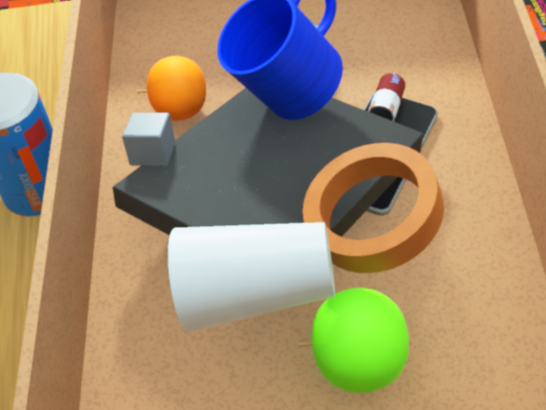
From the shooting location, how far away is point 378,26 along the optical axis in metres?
0.862

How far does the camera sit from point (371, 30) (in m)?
0.859

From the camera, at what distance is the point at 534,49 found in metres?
0.658

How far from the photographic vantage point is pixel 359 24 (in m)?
0.865

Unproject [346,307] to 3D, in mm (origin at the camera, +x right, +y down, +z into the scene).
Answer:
(53, 74, 565)

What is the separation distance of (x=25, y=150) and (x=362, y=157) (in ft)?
0.915

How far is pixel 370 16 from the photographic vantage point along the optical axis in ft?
2.864

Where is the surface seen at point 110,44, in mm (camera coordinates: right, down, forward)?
(-173, -171, 852)

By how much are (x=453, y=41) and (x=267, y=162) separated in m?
0.286

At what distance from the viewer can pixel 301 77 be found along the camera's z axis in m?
0.675

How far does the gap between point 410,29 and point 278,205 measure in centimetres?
31.9

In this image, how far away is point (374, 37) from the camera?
851 mm

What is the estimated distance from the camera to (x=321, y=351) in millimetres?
567

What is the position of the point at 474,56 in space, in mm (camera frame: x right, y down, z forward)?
(210, -154, 827)

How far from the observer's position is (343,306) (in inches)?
22.31
